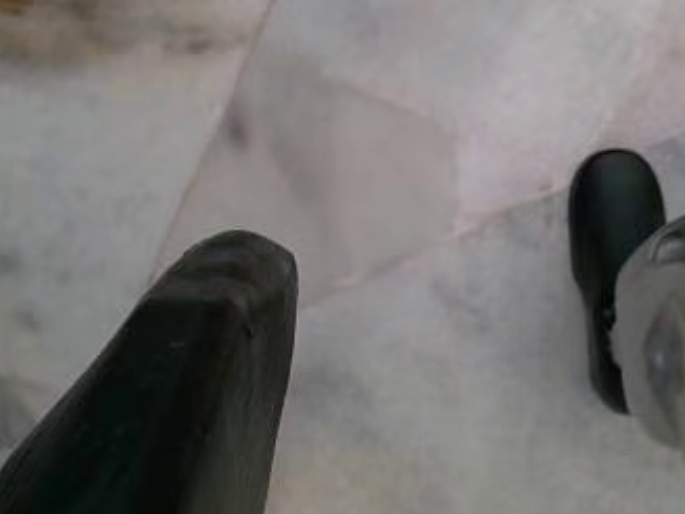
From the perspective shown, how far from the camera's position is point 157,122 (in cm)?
67.0

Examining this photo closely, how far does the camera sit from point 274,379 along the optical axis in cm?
9.4

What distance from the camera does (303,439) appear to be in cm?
67.2

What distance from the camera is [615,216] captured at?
574 millimetres

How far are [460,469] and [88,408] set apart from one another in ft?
2.010

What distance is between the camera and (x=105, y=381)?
69 mm

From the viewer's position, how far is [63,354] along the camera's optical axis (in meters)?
0.707

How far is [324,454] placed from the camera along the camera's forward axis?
67.0cm

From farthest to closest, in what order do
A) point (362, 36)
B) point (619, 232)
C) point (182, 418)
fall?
point (362, 36)
point (619, 232)
point (182, 418)

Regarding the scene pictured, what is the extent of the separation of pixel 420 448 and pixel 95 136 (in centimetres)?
35.0

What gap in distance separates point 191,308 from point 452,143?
563 millimetres

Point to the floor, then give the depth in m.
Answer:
(456, 32), 0.617 m

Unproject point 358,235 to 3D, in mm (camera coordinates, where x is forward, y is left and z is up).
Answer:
(647, -13, 16)

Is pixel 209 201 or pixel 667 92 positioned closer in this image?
pixel 667 92

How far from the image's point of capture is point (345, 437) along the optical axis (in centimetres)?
66.5

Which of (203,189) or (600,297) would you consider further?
(203,189)

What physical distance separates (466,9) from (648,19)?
133mm

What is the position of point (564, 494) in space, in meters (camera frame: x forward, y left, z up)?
(0.635, -0.170, -0.181)
